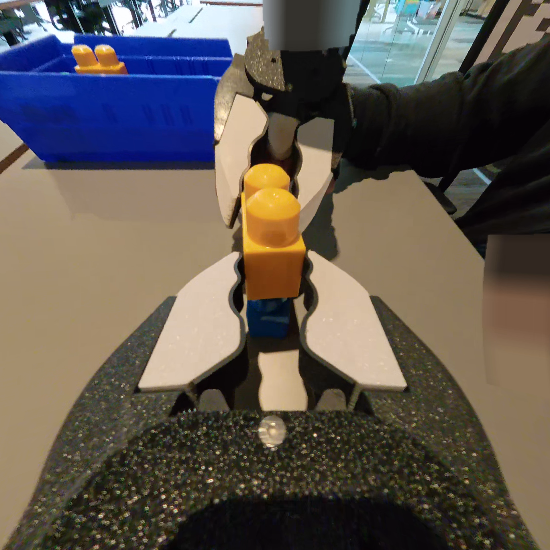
In camera coordinates, the orange two-stud block seen at <272, 268> has a depth of 122 mm.
In camera coordinates, the blue bin seen at <119, 113> has a depth of 285 mm.
In camera coordinates, the blue block seen at <268, 323> has a depth of 169 mm.
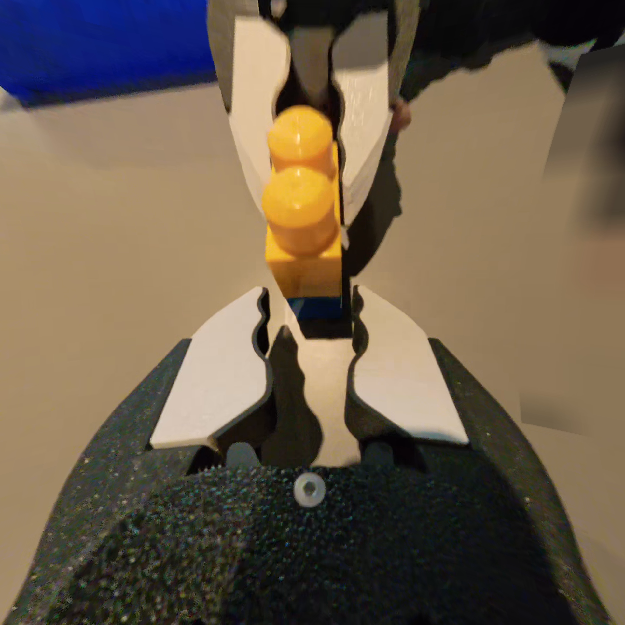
In camera coordinates, the yellow two-stud block seen at <301, 209> has a depth of 89 mm.
In camera coordinates, the blue bin seen at <101, 50> has a depth of 258 mm.
In camera coordinates, the blue block seen at <318, 307> has a depth of 152 mm.
